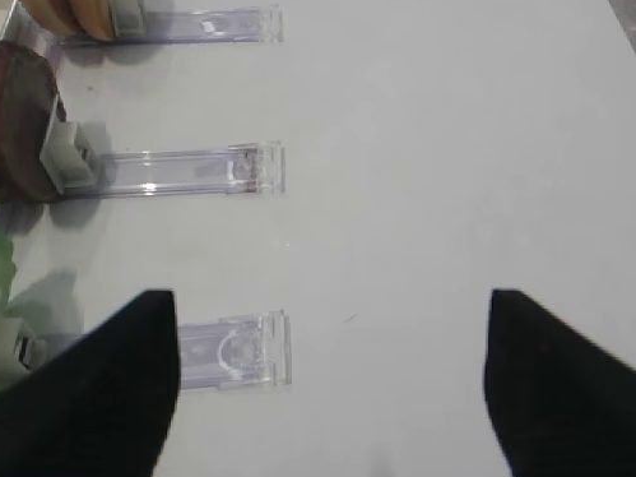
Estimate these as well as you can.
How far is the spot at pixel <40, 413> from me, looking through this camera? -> ~3.0 inches
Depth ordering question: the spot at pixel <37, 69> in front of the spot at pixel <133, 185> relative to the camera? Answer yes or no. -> yes
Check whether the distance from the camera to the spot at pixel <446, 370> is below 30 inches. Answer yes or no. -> yes
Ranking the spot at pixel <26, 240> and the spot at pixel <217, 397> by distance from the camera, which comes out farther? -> the spot at pixel <26, 240>
